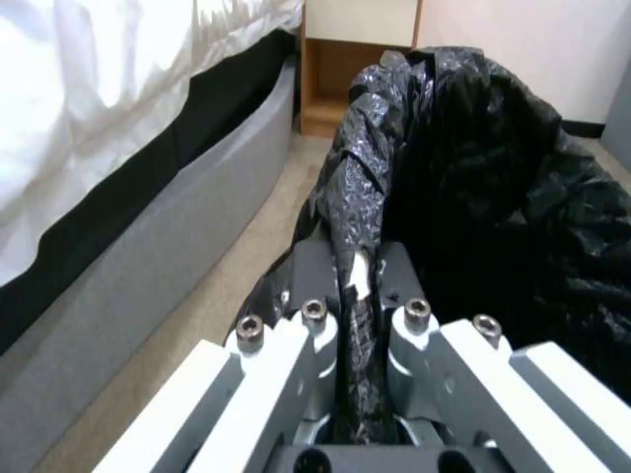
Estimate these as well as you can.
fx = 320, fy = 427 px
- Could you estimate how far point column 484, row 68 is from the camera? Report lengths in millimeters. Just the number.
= 164
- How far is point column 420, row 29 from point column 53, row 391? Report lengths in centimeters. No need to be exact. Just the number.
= 145
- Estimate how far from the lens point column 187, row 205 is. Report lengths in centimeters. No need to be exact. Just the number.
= 62
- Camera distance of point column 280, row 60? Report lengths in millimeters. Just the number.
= 1103
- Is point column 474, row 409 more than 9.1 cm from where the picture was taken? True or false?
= False
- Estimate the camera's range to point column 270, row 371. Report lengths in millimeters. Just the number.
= 73
